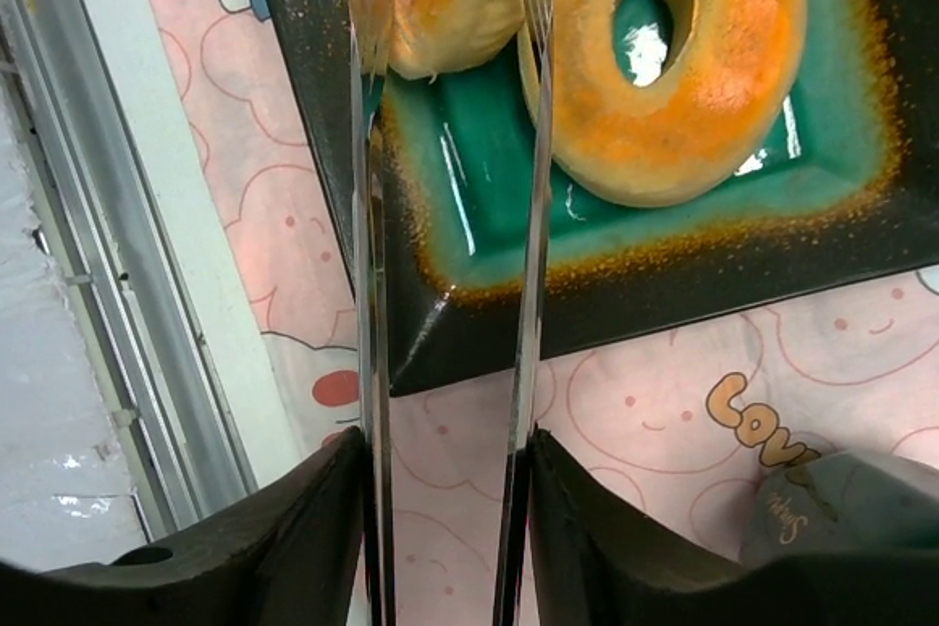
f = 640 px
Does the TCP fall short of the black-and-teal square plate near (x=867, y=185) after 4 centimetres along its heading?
yep
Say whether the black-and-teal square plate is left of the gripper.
nope
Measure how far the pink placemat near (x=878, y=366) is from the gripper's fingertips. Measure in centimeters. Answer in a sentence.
The pink placemat is 17.0 centimetres away.
